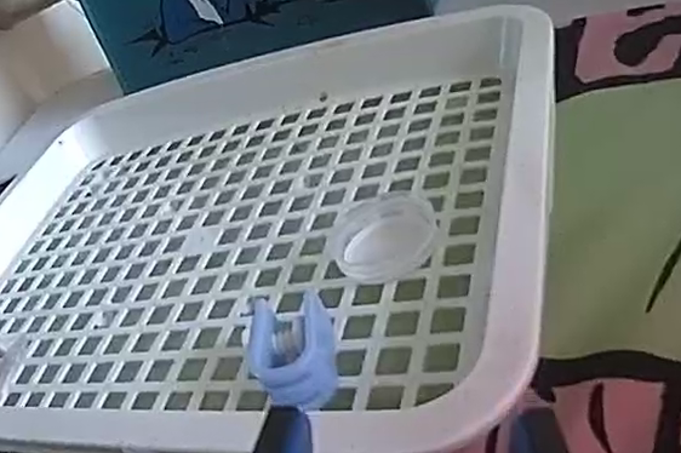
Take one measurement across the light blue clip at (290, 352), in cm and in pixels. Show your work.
Physical span ≈ 2.7 cm
Opposite edges: (248, 355), (335, 350)
Span in pixels = sqrt((335 - 248)^2 + (355 - 350)^2) = 87 px
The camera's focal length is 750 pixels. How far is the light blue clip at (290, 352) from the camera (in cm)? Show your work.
Depth = focal length * physical span / span in pixels = 750 * 2.7 / 87 = 23.3 cm
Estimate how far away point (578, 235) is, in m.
0.264
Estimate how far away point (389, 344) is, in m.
0.238
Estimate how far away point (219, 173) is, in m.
0.369
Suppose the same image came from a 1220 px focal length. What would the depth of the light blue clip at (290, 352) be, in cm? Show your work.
Depth = focal length * physical span / span in pixels = 1220 * 2.7 / 87 = 37.9 cm
